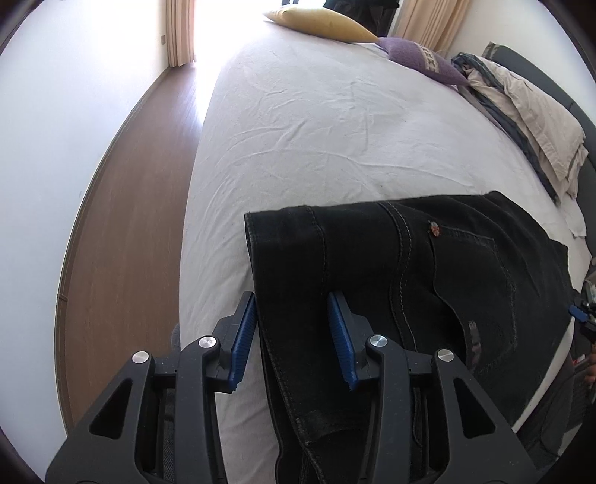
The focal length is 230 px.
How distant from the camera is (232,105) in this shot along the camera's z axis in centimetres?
26.0

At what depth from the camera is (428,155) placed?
284 mm

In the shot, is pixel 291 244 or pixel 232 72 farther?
pixel 232 72

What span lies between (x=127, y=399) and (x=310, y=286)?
9.3cm

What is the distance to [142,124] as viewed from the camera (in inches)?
47.69

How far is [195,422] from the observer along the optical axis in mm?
40

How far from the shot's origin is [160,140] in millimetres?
1166

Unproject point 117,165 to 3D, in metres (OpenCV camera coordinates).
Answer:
(-1.043, -0.452, 1.033)

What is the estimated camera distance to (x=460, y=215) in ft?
0.562

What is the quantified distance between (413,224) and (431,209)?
5.9 centimetres

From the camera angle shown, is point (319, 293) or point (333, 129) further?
point (333, 129)

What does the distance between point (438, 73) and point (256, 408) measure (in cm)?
118.9

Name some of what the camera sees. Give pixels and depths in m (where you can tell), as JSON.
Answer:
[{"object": "yellow pillow", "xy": [324, 22]}, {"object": "white bed", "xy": [317, 123], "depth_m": 0.261}, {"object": "purple cushion", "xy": [417, 56]}]

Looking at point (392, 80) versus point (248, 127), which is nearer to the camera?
point (248, 127)

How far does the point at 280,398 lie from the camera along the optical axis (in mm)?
96

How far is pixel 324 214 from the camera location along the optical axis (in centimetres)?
12.1

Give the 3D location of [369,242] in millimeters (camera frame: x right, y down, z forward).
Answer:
(41, 1, 120)

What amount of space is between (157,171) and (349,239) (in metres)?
1.269
